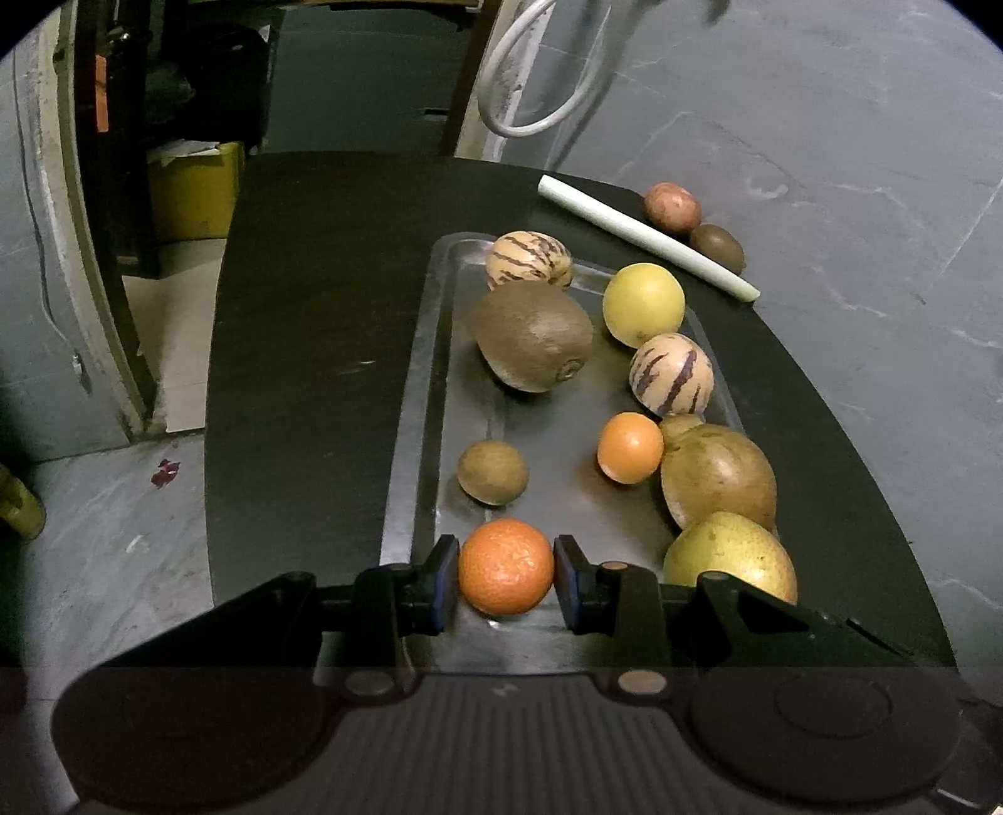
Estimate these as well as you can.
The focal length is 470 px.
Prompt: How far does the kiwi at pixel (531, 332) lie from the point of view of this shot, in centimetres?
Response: Around 22.0 centimetres.

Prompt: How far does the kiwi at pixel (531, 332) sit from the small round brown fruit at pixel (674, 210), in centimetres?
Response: Around 34.2 centimetres.

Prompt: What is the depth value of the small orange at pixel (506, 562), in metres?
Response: Around 0.149 metres.

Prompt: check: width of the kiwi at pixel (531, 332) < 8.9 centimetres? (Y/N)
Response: Y.

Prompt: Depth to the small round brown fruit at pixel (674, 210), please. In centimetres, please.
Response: Around 44.3 centimetres.

